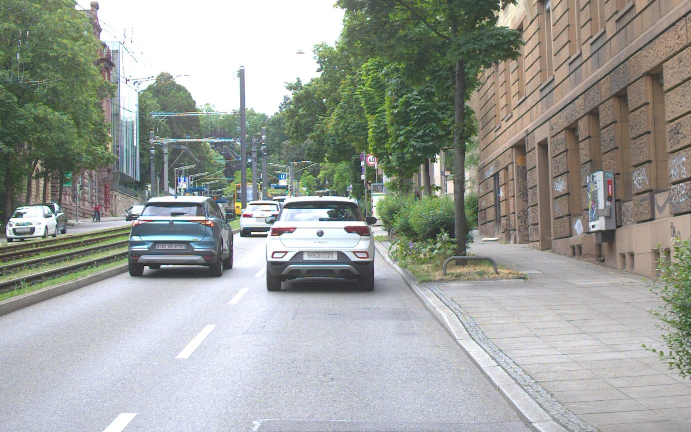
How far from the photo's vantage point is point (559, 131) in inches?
1085

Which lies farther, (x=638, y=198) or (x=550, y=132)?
(x=550, y=132)

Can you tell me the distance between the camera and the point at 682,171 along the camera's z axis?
17738 millimetres

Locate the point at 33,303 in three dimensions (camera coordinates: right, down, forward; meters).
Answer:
(-4.21, 1.24, 16.75)

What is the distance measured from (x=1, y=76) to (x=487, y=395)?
181ft

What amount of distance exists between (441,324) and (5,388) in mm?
6444

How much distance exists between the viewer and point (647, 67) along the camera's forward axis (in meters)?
19.6

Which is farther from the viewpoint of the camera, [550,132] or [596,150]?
[550,132]

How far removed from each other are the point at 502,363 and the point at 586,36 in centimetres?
1584

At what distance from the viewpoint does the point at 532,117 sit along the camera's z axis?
32625mm

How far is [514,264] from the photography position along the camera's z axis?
80.8 ft

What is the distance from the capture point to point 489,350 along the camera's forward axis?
39.7 feet

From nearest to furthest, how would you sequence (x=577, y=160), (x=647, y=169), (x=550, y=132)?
1. (x=647, y=169)
2. (x=577, y=160)
3. (x=550, y=132)

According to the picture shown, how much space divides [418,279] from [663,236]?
464 centimetres

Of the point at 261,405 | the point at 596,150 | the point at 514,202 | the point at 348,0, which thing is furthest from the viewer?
the point at 514,202

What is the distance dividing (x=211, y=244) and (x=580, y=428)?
15.3 meters

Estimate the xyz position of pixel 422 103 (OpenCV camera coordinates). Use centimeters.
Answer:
(172, -233, 2682)

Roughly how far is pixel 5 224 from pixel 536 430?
58.6m

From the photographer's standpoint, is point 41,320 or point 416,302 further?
point 416,302

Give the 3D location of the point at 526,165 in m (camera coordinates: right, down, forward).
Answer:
(4.93, -1.22, 33.16)

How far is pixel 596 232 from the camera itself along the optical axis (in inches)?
950

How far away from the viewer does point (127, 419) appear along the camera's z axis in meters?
8.54

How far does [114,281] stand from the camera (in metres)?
22.1
